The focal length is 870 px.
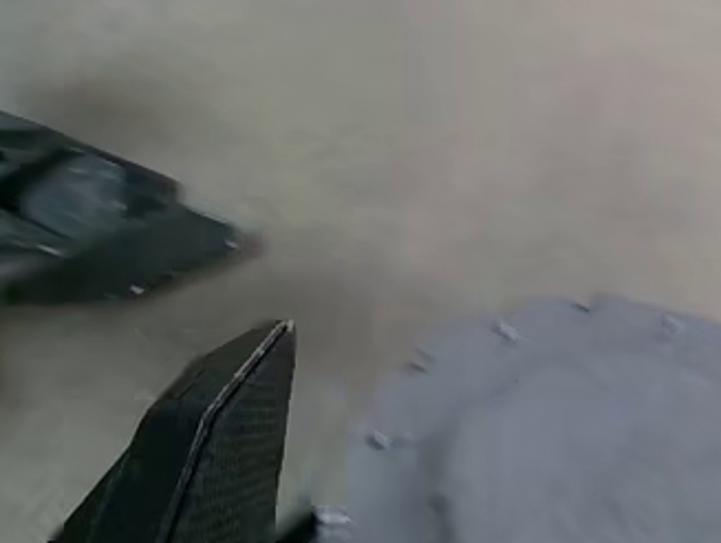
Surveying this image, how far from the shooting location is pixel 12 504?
0.185m

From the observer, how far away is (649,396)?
15.5 centimetres

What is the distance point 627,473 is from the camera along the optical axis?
0.144 metres

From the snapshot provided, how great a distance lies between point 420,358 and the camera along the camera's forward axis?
7.10 inches

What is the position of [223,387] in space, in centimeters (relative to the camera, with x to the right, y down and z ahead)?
(-1.3, 1.1, 8.8)

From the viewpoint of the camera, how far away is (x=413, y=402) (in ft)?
0.552

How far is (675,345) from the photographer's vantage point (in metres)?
0.162

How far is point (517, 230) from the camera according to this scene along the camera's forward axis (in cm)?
20.8

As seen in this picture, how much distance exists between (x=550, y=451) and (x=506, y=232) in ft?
0.229

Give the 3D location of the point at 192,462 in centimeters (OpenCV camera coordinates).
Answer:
(-1.4, 1.6, 7.8)

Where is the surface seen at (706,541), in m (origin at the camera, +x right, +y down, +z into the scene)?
(0.055, 0.043, 0.134)

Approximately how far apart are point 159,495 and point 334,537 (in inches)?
2.99

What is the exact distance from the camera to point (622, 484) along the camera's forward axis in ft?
0.470

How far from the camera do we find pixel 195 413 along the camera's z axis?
8.3cm
